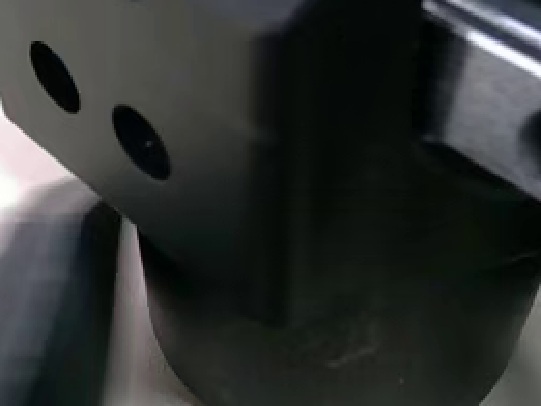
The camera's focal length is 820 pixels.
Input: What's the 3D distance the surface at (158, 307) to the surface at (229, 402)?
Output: Straight line: 1.2 centimetres.
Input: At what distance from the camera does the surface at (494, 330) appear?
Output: About 8.0 centimetres.
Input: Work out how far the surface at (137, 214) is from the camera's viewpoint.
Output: It's roughly 6.6 centimetres from the lens.
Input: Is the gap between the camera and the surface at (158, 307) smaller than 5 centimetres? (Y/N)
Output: N
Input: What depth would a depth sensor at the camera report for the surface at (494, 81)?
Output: It's roughly 5.2 centimetres from the lens.
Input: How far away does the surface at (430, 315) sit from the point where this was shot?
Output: Maybe 7.5 centimetres.
